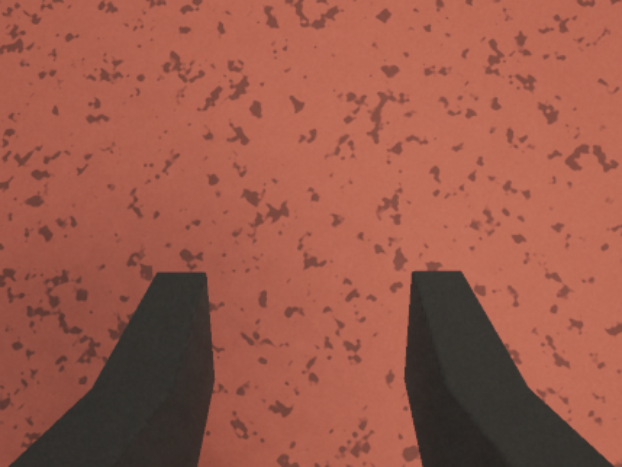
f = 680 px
Operator: How far is the point at x=270, y=261 from where the picture was taken in inches? Format: JSON
Robot: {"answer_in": 7.7}
Operator: Need depth of the point at x=10, y=16 from the camera. (in inches) Format: JSON
Robot: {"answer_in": 8.5}
Operator: Range to the point at x=470, y=112 in inches? Format: JSON
Robot: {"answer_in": 7.8}
Operator: What's the z-distance of the point at x=186, y=170 from the camera in inches? Format: JSON
Robot: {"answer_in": 7.9}
Operator: What depth does the camera see the point at x=3, y=450 at in inches? Format: JSON
Robot: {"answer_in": 7.5}
Operator: If you measured straight from the point at x=186, y=170 to the point at x=3, y=450 with a ruler, what would you get in inches? Format: JSON
Robot: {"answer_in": 3.7}
Operator: The point at x=141, y=269 and the point at x=470, y=112: distance in inches? Format: JSON
Robot: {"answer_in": 4.2}
